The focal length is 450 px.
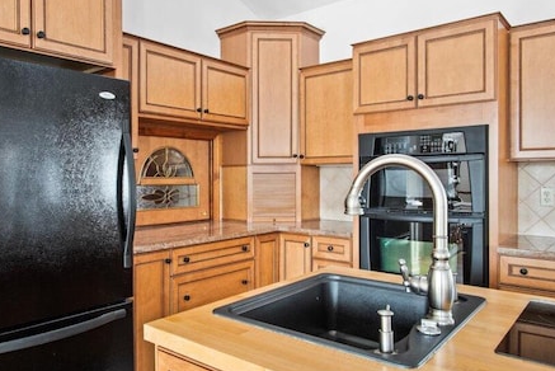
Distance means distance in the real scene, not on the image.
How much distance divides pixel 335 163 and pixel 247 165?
0.68 m

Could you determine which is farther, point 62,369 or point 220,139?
point 220,139

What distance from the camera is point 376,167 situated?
42.3 inches

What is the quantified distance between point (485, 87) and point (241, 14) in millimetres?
2161

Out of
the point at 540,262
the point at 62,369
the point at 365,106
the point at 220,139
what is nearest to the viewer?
the point at 62,369

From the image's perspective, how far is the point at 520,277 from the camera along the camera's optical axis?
2.49 metres

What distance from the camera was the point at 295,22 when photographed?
11.6 feet

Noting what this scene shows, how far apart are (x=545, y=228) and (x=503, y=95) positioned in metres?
0.88

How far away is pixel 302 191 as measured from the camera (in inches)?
144

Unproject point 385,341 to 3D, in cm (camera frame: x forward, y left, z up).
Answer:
(96, -22, -32)

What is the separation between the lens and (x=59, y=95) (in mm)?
1700

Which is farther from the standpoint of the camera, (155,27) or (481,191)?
(155,27)

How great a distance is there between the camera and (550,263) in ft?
7.85

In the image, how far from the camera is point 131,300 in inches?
79.2

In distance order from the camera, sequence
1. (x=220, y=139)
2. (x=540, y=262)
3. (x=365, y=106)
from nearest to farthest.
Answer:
1. (x=540, y=262)
2. (x=365, y=106)
3. (x=220, y=139)

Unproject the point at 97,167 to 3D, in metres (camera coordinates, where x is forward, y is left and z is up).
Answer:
(1.82, 0.75, 0.08)

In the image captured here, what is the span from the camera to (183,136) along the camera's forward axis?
3367 millimetres

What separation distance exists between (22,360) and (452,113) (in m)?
2.52

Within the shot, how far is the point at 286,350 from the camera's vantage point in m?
0.96

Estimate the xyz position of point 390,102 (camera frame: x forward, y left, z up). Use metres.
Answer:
(2.97, -0.71, 0.53)

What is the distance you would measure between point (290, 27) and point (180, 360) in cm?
299

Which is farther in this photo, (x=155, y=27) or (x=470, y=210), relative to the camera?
(x=155, y=27)

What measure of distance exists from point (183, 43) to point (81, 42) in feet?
5.09
